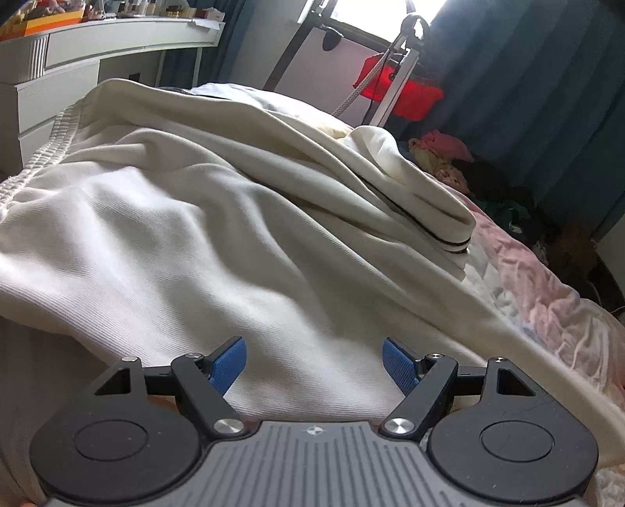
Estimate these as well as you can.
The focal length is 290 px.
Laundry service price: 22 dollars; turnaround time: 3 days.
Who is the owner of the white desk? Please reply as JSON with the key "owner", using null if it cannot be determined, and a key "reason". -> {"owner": null, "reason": "The photo does not show who owns the desk."}
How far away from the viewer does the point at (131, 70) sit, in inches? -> 45.2 inches
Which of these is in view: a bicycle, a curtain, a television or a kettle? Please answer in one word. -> Curtain
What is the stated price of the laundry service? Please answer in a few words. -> 22 dollars
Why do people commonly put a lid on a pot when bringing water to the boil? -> A lid traps heat, so the water boils sooner.
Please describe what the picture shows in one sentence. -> A black and grey gripper with blue pads is positioned before a large off-white cloth spread out in a room with a white desk, dark blue curtains and a pile of fabrics.
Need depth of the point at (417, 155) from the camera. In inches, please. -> 46.0 inches
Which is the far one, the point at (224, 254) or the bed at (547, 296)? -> The bed at (547, 296)
